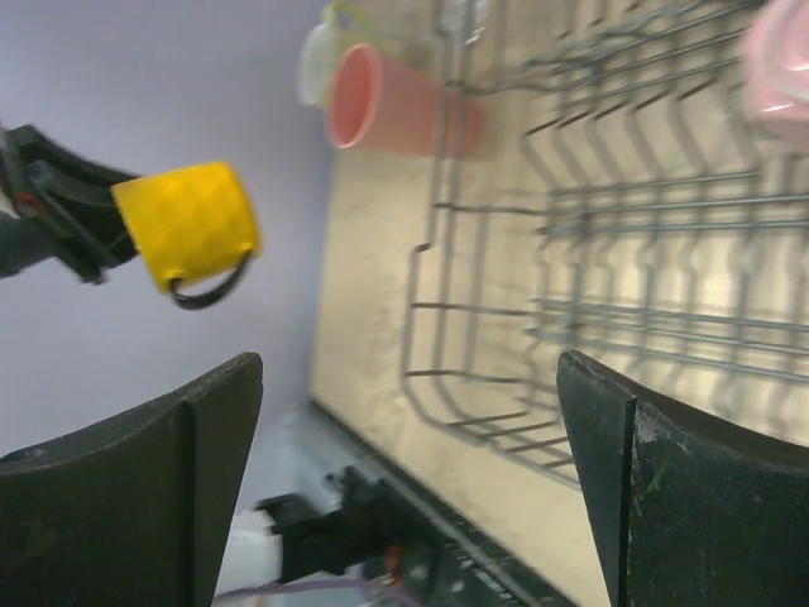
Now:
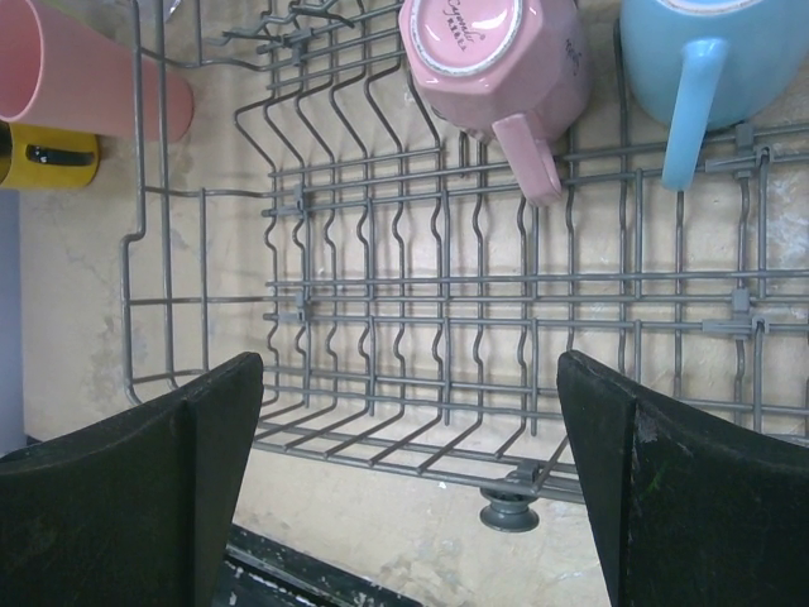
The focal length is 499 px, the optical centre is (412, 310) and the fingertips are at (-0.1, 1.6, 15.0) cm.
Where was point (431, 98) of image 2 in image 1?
[776, 126]
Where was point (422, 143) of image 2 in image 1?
[729, 167]
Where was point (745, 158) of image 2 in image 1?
out of view
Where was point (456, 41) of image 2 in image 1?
out of view
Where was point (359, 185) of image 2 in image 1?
[645, 209]
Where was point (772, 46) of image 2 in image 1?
out of view
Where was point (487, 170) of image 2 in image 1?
out of view
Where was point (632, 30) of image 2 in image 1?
out of view
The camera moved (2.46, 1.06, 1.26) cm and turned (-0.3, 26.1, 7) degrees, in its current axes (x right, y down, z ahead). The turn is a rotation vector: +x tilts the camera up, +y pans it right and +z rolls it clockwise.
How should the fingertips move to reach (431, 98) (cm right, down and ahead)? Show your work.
Same point in image 1: (776, 126)
Lens distortion: too large to triangulate
Depth by eye ≈ 22.3 cm
Right of the camera = (x − centre x) × depth ÷ focal length = (431 − 412) × 22.3 ÷ 499 = 0.8 cm
Down from the camera = (y − centre y) × depth ÷ focal length = (98 − 310) × 22.3 ÷ 499 = -9.5 cm
Offset = (right, down, depth) − fingertips = (0.8, -9.5, 22.3) − (-0.1, 1.6, 15.0) = (0.9, -11.1, 7.3) cm
Would closing now pinch that exact spot? no
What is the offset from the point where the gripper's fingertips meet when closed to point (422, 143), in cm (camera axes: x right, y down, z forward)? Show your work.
Same point in image 1: (729, 167)
Lens distortion: small, but the parallax is too slight for a reliable depth
Depth by eye ≈ 34.2 cm
Right of the camera = (x − centre x) × depth ÷ focal length = (422 − 412) × 34.2 ÷ 499 = 0.7 cm
Down from the camera = (y − centre y) × depth ÷ focal length = (143 − 310) × 34.2 ÷ 499 = -11.4 cm
Offset = (right, down, depth) − fingertips = (0.7, -11.4, 34.2) − (-0.1, 1.6, 15.0) = (0.8, -13.0, 19.2) cm
Would closing now pinch that exact spot? no
